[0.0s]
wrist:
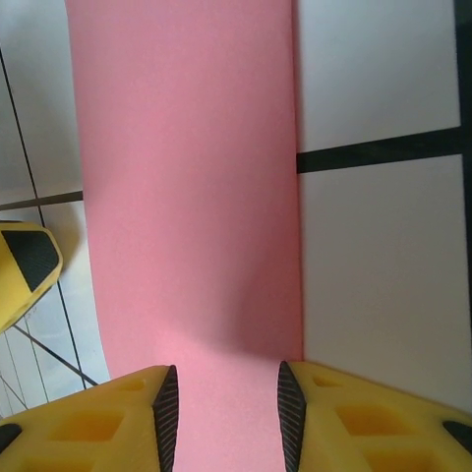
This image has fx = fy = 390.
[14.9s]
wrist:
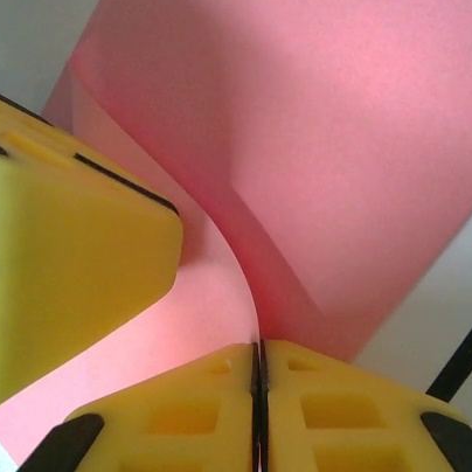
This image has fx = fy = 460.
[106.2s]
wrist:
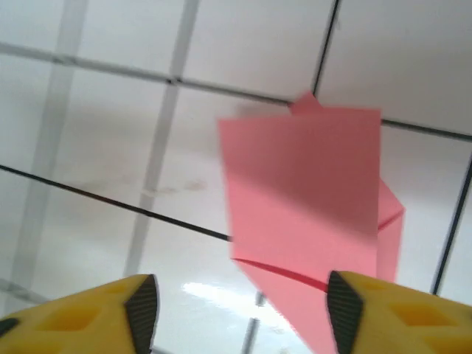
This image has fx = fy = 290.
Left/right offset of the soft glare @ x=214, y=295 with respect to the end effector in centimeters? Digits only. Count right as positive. -1.8
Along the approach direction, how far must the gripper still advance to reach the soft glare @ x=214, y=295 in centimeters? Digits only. 8.1
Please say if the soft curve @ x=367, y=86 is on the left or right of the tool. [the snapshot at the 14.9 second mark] right
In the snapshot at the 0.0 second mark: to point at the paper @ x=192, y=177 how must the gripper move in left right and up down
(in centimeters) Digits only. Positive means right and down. -1.0, -4.2
